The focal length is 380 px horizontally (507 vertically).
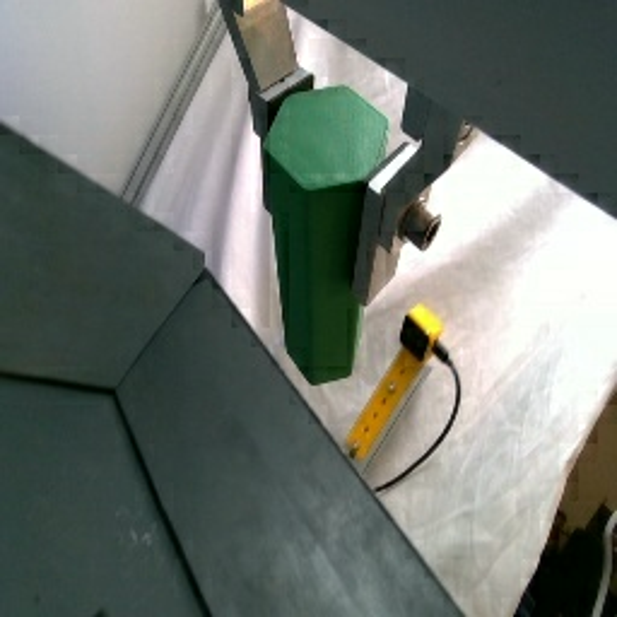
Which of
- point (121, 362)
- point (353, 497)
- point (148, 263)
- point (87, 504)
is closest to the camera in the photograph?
point (87, 504)

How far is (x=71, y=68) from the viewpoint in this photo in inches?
29.88

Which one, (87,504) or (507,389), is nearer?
(87,504)

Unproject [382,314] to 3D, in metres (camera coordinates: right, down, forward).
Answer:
(0.125, 0.004, 0.583)

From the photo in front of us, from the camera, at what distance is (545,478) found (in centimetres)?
37.5

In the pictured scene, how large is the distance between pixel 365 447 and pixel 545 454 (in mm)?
216

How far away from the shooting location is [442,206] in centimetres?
58.9

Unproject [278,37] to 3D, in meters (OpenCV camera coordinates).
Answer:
(-0.008, -0.068, 0.125)

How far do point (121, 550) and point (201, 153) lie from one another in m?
0.716

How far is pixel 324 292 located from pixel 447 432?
0.402m

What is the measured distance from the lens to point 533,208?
20.26 inches

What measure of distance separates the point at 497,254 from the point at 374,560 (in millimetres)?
350

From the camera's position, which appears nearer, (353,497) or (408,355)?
(353,497)

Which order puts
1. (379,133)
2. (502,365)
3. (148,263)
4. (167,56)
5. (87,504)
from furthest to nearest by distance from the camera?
(167,56), (148,263), (502,365), (87,504), (379,133)

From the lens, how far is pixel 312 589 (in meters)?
0.385

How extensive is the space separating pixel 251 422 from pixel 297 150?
0.407 meters

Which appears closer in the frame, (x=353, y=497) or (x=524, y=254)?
(x=353, y=497)

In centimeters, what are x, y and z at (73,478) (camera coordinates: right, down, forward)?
(-23.2, 12.8, 38.0)

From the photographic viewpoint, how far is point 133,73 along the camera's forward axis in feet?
2.792

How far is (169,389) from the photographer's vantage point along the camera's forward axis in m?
0.514

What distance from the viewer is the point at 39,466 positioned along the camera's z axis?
1.193 feet

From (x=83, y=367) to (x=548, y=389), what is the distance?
55.2 centimetres

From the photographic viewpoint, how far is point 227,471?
0.451 m
